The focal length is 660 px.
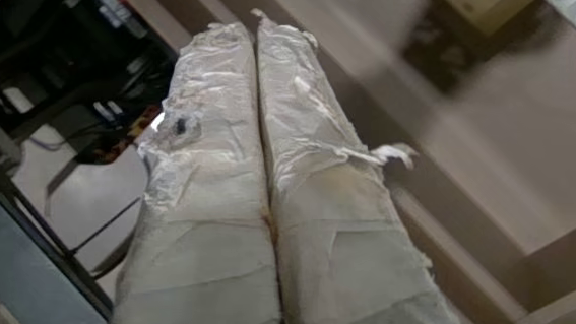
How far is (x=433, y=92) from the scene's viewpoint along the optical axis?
32.91 inches

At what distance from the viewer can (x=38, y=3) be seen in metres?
0.825

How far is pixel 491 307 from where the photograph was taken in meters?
0.786

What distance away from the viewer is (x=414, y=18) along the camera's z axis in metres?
0.802

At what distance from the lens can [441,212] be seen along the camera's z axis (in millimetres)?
817

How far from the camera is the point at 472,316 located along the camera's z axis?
2.510 ft

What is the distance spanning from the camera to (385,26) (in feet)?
2.681

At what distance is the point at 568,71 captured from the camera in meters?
0.778
